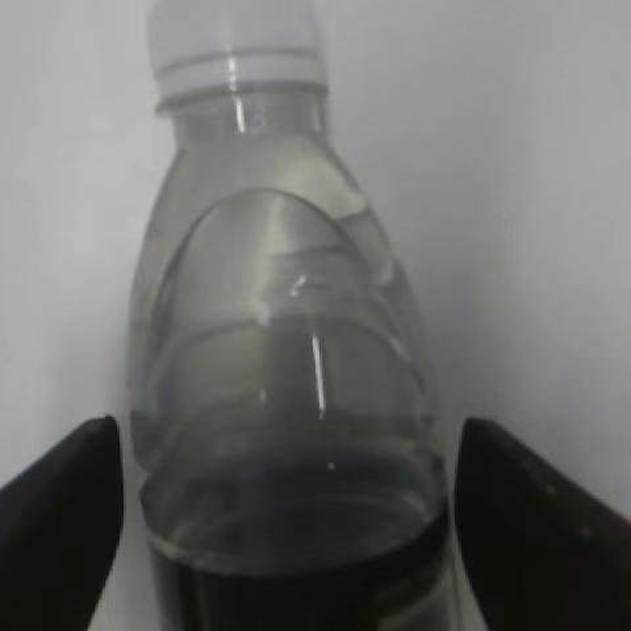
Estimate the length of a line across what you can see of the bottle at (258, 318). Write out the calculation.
Real size ~ 7.0 cm
Edges: (131, 329), (414, 306)
Apparent size = sqrt((414 - 131)**2 + (329 - 306)**2) = 284 px
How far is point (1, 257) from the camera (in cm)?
15.9
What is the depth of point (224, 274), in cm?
15.1
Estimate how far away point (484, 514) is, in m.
0.106
